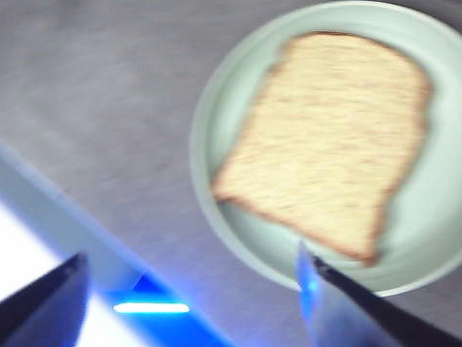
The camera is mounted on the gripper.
For this image, determine the depth of the light-brown bread slice located at (329, 141). Tell me briefly.
The depth is 29.4 cm.
how wide is the light-brown bread slice located at (329, 141), more than 5 cm?
Yes.
Between the mint-green plate located at (444, 211) and the light-brown bread slice located at (329, 141), what's the distance? Tell me briefly.
It comes to 8.3 cm.
